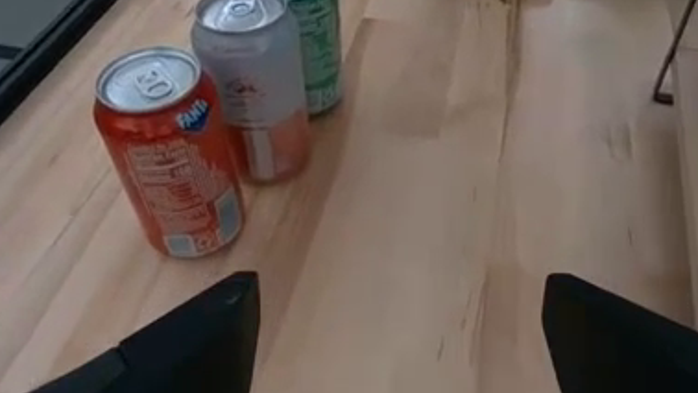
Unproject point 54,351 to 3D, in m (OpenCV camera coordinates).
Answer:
(-0.167, 0.088, 0.339)

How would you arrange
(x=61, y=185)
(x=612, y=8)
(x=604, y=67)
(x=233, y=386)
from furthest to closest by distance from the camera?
(x=612, y=8)
(x=604, y=67)
(x=61, y=185)
(x=233, y=386)

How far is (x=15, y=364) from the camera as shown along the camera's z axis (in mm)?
334

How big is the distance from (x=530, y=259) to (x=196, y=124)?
217 millimetres

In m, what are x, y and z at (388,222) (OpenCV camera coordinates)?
(0.026, 0.017, 0.396)

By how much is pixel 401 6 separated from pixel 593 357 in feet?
1.74

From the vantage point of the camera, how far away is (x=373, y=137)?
451 mm

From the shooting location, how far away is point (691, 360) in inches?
2.78

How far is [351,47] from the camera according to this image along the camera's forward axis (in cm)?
53.1

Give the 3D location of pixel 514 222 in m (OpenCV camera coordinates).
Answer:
(0.109, 0.017, 0.393)

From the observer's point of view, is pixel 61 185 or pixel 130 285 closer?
pixel 130 285

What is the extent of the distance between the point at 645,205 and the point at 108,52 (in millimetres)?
459

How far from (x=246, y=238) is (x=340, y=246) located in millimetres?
62

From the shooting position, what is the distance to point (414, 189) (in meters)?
0.41

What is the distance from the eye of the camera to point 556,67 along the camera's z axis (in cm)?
50.3

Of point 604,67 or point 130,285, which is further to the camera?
point 604,67

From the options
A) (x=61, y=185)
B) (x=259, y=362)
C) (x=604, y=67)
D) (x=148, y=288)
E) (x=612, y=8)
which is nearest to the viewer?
(x=259, y=362)

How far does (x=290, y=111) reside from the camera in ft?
1.26

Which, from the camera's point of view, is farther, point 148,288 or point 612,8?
point 612,8

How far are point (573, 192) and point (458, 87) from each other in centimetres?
13.5

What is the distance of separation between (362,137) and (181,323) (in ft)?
1.24

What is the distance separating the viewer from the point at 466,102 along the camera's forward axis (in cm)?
47.6

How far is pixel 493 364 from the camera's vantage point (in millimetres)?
326
